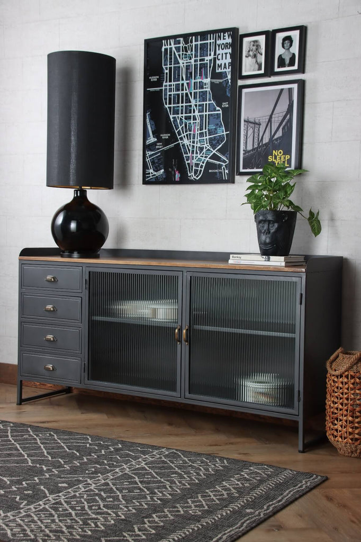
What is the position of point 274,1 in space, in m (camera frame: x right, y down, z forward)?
(0.49, -1.40, 3.33)

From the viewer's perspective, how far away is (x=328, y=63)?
319cm

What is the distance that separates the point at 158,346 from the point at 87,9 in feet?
7.09

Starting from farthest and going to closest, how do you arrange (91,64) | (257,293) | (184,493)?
(91,64), (257,293), (184,493)

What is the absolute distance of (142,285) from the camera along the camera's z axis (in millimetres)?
3230

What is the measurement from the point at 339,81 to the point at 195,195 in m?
0.97

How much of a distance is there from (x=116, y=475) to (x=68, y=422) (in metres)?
0.86

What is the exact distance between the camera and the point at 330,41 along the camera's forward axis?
3.18 meters

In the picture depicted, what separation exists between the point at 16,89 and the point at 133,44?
0.93 meters

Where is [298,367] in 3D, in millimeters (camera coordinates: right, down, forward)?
(516, 424, 2809)

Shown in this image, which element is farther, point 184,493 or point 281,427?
point 281,427

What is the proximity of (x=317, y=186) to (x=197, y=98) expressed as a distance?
86 cm

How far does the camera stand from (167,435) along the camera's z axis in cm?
306

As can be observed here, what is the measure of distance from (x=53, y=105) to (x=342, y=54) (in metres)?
1.58

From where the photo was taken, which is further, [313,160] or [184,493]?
[313,160]

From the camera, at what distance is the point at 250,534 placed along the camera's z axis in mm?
2033

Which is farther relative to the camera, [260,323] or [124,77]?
[124,77]

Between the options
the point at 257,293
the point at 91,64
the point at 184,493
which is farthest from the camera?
the point at 91,64

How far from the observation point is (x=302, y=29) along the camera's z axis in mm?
3229

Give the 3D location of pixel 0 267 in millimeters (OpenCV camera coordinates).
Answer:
(-1208, -27, 4305)

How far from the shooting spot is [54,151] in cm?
360

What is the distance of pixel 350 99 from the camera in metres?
3.14

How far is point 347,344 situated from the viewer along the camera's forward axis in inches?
125
